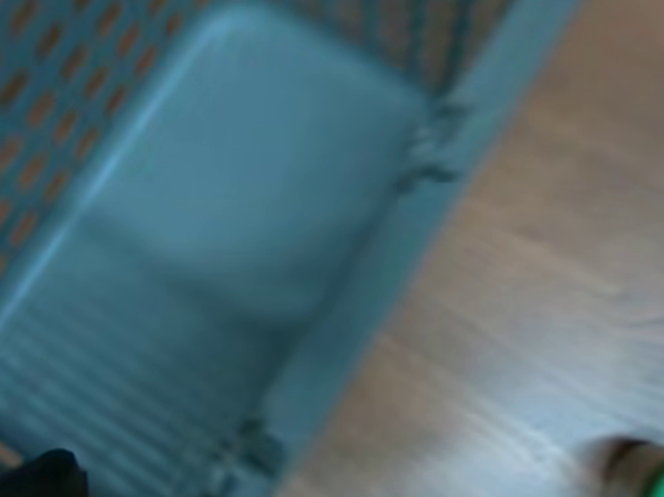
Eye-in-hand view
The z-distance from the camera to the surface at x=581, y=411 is 15.4 in.
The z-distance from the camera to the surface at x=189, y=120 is 17.7 in.
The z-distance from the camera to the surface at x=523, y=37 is 6.3 in.
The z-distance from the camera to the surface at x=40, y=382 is 16.6 in.
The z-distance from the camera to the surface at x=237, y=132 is 17.4 in.
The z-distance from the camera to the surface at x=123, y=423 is 16.1 in.
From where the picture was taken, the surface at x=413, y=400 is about 16.2 in away.
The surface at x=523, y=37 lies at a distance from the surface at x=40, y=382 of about 15.5 in.
